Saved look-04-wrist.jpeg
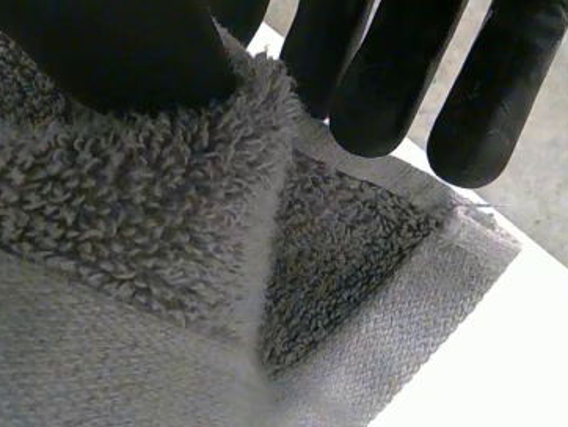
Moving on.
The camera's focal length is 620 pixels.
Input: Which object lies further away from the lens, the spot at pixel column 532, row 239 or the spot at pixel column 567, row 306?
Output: Between the spot at pixel column 532, row 239 and the spot at pixel column 567, row 306, the one lying at greater depth is the spot at pixel column 532, row 239.
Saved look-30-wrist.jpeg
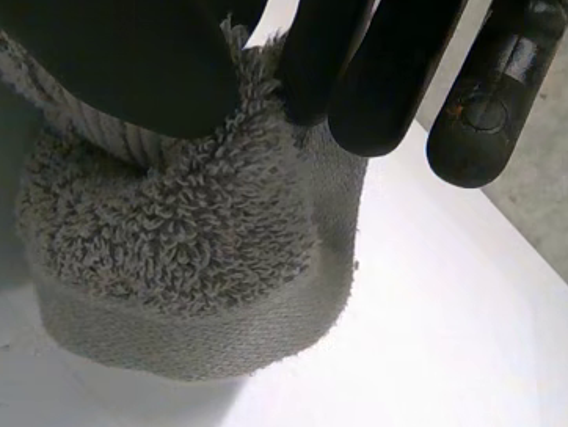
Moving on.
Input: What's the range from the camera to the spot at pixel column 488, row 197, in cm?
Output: The estimated depth of the spot at pixel column 488, row 197 from the camera is 65.9 cm.
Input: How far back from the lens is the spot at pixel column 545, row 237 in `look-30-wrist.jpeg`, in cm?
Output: The distance from the camera to the spot at pixel column 545, row 237 in `look-30-wrist.jpeg` is 65.8 cm.
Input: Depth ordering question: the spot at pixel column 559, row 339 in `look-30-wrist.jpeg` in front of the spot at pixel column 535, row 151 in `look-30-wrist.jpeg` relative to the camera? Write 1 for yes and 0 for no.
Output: 1
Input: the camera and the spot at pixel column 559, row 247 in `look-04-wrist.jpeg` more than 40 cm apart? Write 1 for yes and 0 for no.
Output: 1
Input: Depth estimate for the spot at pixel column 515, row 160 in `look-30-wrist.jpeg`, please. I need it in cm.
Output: The spot at pixel column 515, row 160 in `look-30-wrist.jpeg` lies at roughly 64.0 cm from the camera.
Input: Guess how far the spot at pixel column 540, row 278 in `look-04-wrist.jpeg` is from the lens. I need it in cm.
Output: Looking through the camera, the spot at pixel column 540, row 278 in `look-04-wrist.jpeg` is about 58.9 cm away.
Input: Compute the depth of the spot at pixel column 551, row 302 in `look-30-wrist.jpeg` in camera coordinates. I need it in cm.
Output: Measured from the camera, the spot at pixel column 551, row 302 in `look-30-wrist.jpeg` is 56.6 cm away.
